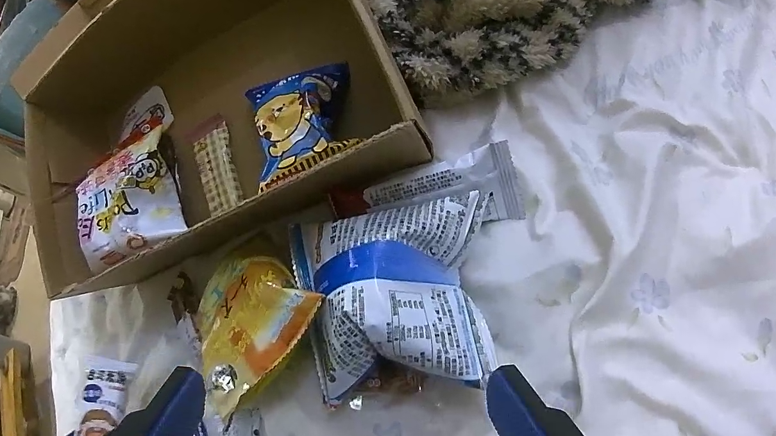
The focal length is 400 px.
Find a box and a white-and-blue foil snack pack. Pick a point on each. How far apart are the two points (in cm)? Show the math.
Box: at (238, 0), depth: about 25.1 cm
White-and-blue foil snack pack: at (384, 269), depth: about 16.6 cm
Offset in the image plane: about 23.0 cm
Depth offset = 25.1 - 16.6 = 8.5 cm
Straight-line distance = sqrt(offset in the image plane^2 + depth offset^2) = sqrt(23.0^2 + 8.5^2) = 24.5 cm
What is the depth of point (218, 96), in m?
0.288
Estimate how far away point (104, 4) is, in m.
0.319
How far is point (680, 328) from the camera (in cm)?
13.9
